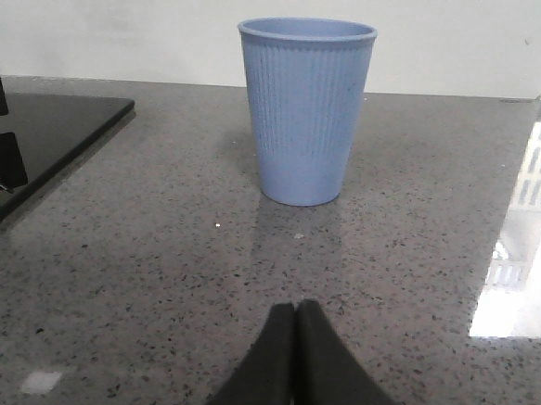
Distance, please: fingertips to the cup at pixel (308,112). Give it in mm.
168
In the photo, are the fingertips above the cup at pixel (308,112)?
no
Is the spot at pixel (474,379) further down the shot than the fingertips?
yes
